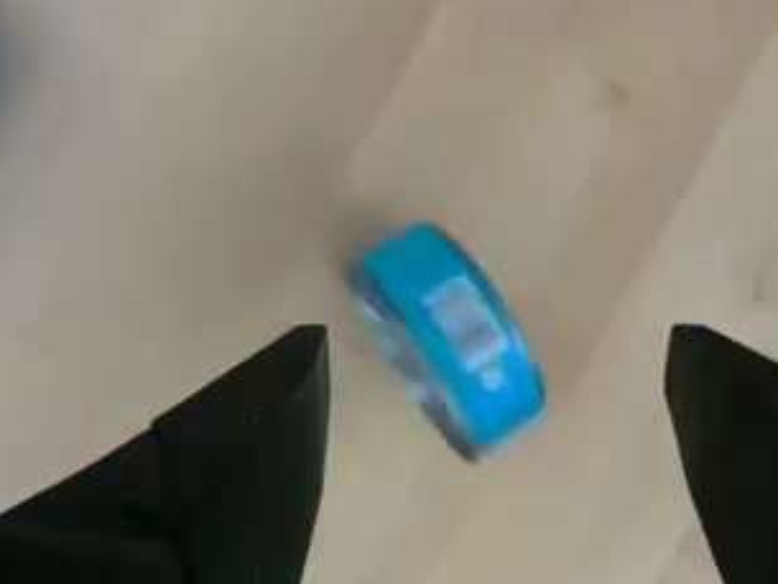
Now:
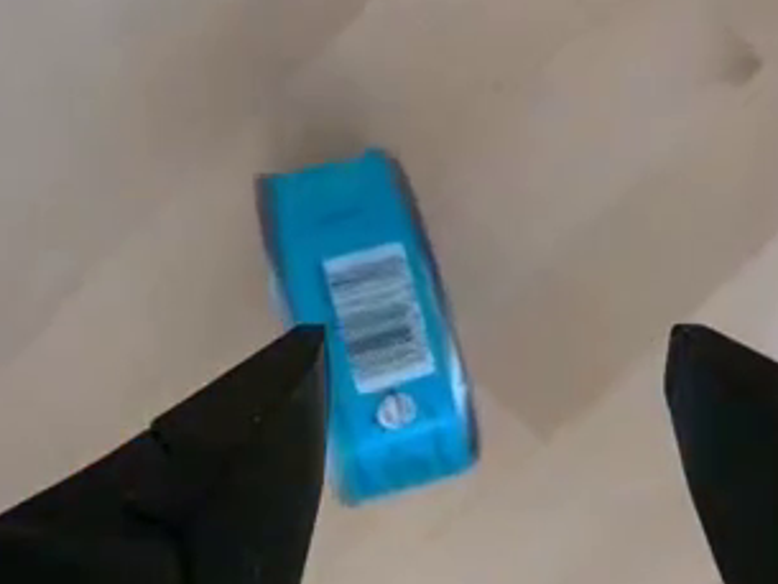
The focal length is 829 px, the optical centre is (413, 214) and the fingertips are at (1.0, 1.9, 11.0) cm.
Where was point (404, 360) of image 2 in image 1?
[490, 343]
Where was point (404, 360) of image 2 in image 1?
[490, 343]
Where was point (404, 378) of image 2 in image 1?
[492, 355]
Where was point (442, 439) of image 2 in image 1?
[521, 387]
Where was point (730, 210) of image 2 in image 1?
[642, 195]
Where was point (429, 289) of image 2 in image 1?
[487, 290]
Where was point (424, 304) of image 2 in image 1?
[487, 300]
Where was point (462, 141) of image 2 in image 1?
[460, 199]
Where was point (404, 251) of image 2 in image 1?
[465, 277]
